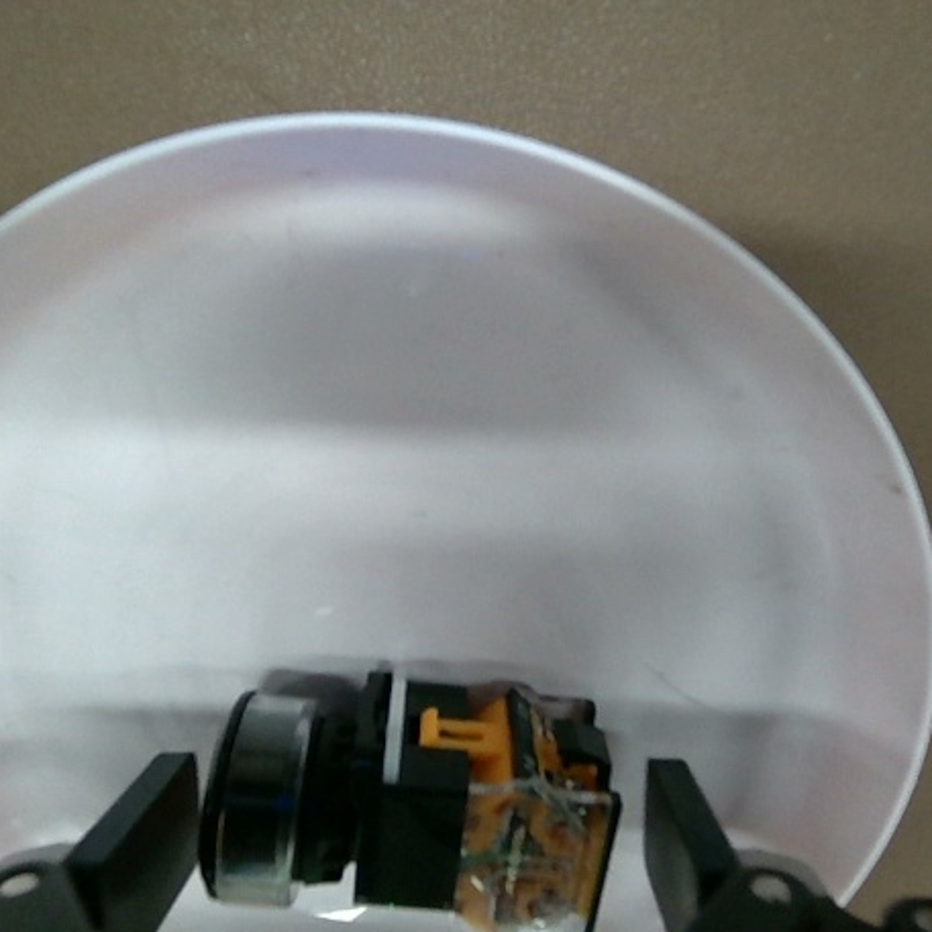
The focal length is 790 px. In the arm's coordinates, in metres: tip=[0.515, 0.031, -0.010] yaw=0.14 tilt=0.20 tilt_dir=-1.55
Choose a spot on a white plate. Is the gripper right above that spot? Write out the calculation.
White plate: at (302, 392)
Spot straight below the gripper: (430, 779)
Offset right in the picture: about -0.019 m
Offset up in the picture: about 0.083 m
Picture right, in the arm's axes = (cos(yaw), sin(yaw)) = (cos(0.14), sin(0.14)) = (0.990, 0.140)
Picture up, in the arm's axes = (-sin(yaw), cos(yaw)) = (-0.140, 0.990)
Move = offset right * picture right + offset up * picture up = -0.019 * (0.990, 0.140) + 0.083 * (-0.140, 0.990) = (-0.030, 0.080) m
Goal = tip + move = (0.515, 0.031) + (-0.030, 0.080) = (0.485, 0.111) m
Length of the move = sqrt((-0.030)^2 + 0.080^2) = 0.085 m
Lined up (within 0.02 m)? 0.085 >= 0.02, so no
